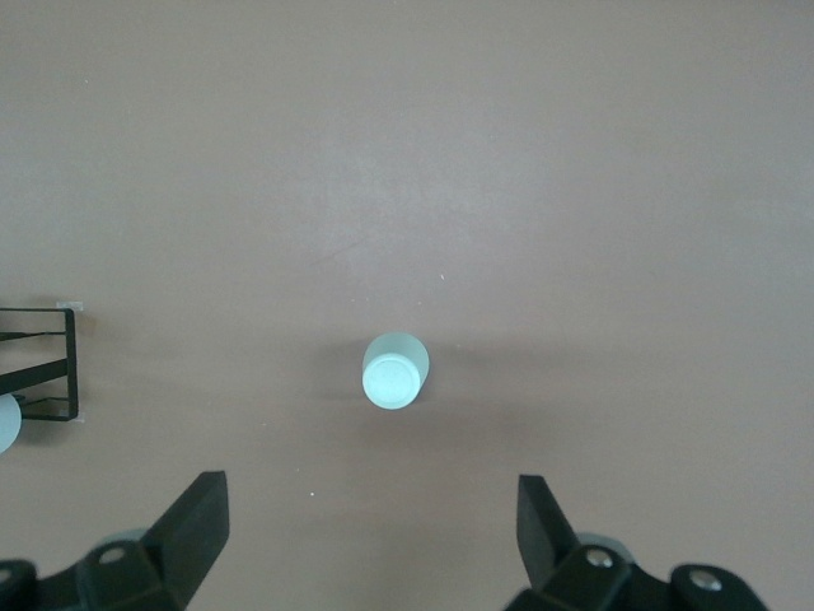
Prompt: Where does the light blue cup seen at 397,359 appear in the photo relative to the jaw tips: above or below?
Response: In the photo, the light blue cup seen at 397,359 is above the jaw tips.

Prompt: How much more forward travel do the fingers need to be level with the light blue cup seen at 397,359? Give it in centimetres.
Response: 31.5 centimetres along the approach axis.

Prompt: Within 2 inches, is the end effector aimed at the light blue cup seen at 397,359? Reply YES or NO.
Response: YES

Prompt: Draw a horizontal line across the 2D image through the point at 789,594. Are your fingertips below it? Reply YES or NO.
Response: NO.

